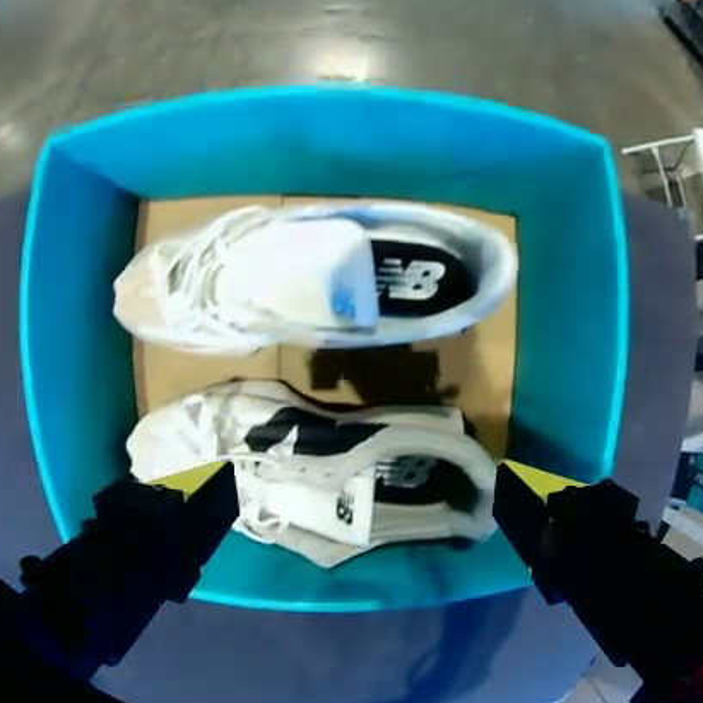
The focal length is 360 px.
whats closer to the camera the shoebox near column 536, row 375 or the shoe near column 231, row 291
It looks like the shoe is nearer.
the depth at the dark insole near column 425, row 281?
257 mm from the camera.
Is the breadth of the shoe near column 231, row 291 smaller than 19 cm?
Yes
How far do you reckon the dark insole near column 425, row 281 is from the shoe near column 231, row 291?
Estimated: 135 mm.
